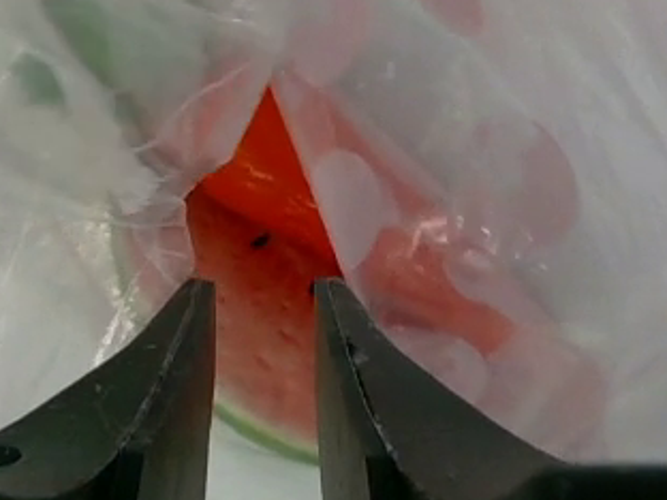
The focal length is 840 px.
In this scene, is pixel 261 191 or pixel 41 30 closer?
pixel 261 191

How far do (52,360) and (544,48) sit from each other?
189 mm

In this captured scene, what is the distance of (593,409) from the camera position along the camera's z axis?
0.278m

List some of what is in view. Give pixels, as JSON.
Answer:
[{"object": "red melon slice", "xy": [285, 216]}]

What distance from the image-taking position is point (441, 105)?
0.881 feet

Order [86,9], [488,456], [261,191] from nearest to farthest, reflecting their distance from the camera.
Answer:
1. [488,456]
2. [261,191]
3. [86,9]

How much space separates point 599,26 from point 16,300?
0.210 metres

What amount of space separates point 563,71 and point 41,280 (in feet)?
0.602

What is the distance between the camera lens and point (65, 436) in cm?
8.1

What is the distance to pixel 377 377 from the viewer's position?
10.2 cm

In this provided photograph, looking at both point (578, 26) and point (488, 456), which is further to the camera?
point (578, 26)

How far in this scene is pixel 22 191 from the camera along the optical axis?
0.893ft

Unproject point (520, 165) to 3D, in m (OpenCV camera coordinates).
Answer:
(0.060, -0.027, 0.272)

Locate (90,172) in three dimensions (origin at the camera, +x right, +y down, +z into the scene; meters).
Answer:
(-0.079, -0.026, 0.268)

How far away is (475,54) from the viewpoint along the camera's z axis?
0.268m

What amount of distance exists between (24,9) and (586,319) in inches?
8.23

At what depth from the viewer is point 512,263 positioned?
27.4cm

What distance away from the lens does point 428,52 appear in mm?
267
